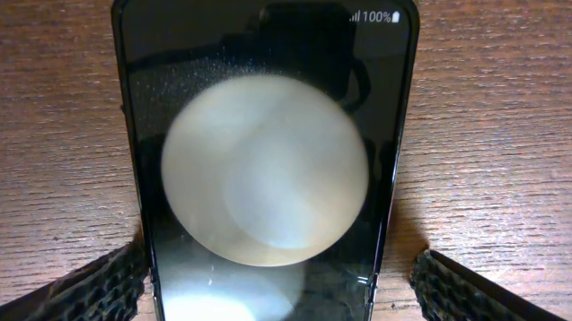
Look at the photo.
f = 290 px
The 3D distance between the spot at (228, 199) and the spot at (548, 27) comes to 4 inches.
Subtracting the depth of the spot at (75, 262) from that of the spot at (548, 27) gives -1 inch.
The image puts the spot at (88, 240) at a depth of 4 inches.
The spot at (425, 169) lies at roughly 3 inches from the camera.
